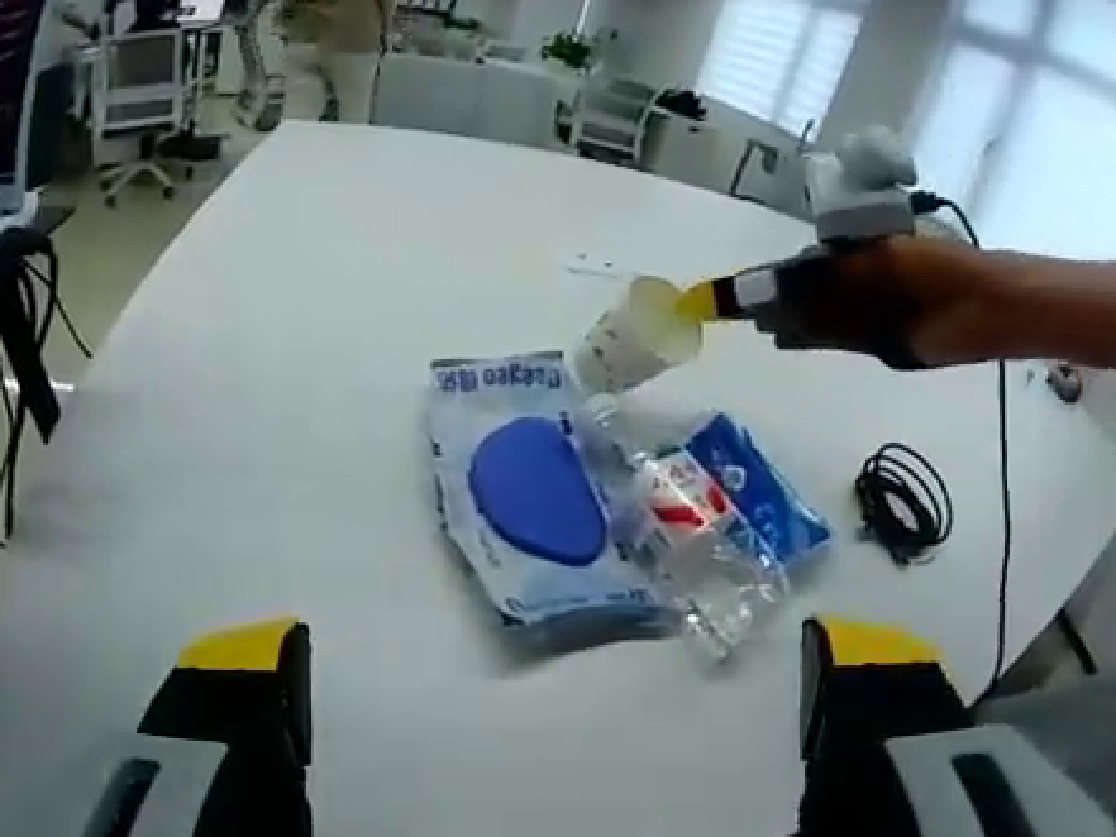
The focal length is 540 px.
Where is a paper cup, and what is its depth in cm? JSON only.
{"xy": [638, 337], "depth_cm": 35.1}
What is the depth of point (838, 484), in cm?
42.5
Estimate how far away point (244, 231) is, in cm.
49.2
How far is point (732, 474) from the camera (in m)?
0.369
